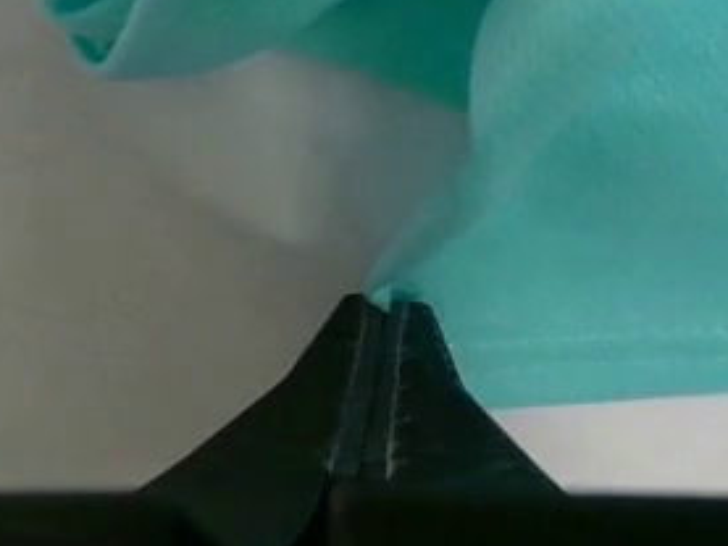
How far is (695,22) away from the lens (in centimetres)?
12.7

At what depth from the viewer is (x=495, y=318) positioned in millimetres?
160

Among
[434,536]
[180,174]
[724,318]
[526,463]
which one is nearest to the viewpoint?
[434,536]

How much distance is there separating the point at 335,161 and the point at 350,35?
0.80 inches

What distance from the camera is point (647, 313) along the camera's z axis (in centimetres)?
16.3

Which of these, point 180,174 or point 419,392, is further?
point 180,174

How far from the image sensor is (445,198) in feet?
0.468

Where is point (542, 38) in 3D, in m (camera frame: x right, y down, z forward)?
(0.020, -0.027, 0.115)

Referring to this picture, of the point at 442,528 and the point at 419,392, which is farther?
the point at 419,392

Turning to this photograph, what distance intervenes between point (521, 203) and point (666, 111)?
0.024 metres

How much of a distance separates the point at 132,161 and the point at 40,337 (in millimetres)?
33

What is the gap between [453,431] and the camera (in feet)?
0.312

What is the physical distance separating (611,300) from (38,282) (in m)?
0.086

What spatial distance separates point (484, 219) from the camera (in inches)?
5.71

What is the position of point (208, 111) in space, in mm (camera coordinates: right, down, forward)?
(-20, -21, 137)

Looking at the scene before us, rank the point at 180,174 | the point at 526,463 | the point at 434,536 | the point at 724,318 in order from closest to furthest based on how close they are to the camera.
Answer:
the point at 434,536 < the point at 526,463 < the point at 180,174 < the point at 724,318

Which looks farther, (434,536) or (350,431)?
(350,431)

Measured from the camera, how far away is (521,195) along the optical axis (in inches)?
5.63

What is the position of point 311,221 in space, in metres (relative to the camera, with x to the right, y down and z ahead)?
(-0.007, -0.007, 0.148)

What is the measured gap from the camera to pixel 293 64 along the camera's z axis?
0.134 metres

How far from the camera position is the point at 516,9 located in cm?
11.5

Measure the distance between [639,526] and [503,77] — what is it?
92 millimetres

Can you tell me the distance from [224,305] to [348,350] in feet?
0.130
